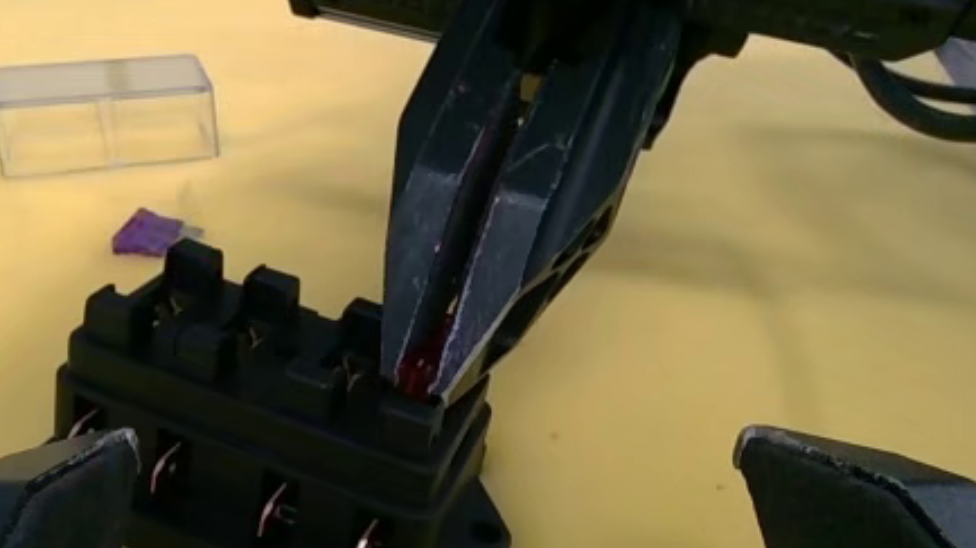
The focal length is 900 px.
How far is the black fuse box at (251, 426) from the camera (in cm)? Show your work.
Actual size ≈ 7.2 cm
Opposite edges: (70, 351), (507, 533)
Size in the image = √((507 - 70)² + (533 - 351)²) = 473 px
Distance = focal length × actual size / size in the image = 900 × 7.2 / 473 = 13.7 cm
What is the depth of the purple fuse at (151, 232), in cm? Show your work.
Actual size ≈ 2.0 cm
Opposite edges: (119, 230), (199, 235)
Size in the image = √((199 - 119)² + (235 - 230)²) = 80 px
Distance = focal length × actual size / size in the image = 900 × 2.0 / 80 = 22.5 cm
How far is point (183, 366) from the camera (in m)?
0.131
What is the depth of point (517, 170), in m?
0.123
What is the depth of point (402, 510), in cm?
12.2
